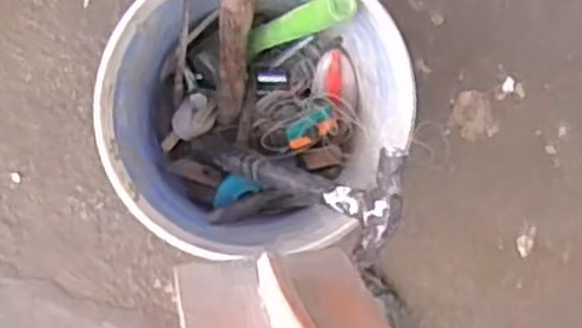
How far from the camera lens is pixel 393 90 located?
847 mm

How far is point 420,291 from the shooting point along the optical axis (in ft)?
3.710

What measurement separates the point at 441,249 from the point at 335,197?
0.368 metres

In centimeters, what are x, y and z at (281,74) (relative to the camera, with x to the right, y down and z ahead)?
(-1.4, -11.6, 110.0)

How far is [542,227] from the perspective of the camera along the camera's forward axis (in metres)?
1.142

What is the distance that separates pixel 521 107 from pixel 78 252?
0.614m

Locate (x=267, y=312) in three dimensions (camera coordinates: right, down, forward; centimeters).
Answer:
(-1.9, 11.8, 68.0)

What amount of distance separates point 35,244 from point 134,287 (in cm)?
14.7

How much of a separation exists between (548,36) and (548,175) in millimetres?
178

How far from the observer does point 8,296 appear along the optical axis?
3.688ft

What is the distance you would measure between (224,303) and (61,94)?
530 mm

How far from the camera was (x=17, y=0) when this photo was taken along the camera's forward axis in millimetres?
1091

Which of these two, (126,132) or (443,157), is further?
(443,157)

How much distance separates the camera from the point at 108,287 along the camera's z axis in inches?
44.39

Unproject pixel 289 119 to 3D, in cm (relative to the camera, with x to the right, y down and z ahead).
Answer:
(-0.3, -5.0, 97.3)

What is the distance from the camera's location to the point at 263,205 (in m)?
0.960

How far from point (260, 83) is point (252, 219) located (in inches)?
7.68

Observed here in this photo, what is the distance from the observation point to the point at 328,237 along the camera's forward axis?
33.01 inches

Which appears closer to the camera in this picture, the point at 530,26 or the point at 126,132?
the point at 126,132

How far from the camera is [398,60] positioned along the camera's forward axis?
819 mm
